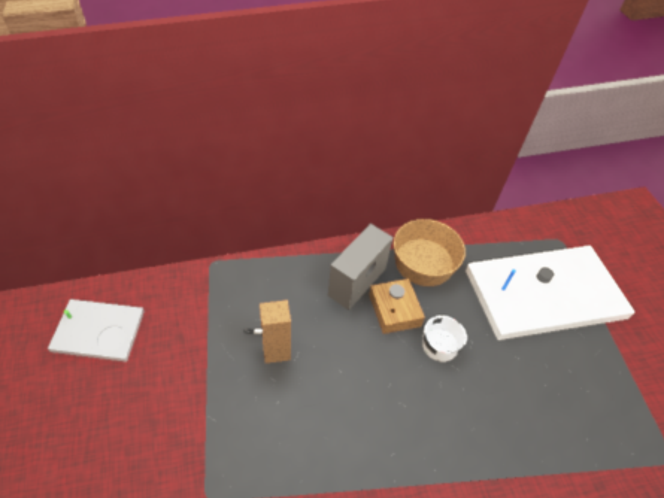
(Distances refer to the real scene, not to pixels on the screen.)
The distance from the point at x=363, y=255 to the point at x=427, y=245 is 17 cm.
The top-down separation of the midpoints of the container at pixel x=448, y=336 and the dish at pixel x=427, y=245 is 15 cm.
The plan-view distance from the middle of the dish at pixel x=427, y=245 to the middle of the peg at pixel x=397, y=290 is 10 cm.
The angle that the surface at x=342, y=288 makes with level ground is 90 deg.
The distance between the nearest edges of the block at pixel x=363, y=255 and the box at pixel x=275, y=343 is 10 cm.
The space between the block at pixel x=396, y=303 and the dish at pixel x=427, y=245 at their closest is 1 cm.
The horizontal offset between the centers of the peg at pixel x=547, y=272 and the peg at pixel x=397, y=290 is 24 cm.
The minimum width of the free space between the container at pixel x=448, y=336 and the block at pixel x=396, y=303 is 1 cm.
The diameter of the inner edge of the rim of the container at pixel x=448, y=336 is 5 cm.
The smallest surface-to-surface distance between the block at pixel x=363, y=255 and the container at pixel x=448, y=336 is 11 cm.
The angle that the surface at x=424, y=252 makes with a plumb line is 90 deg.
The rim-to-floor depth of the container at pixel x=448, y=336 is 3 cm.
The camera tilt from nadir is 37 deg.
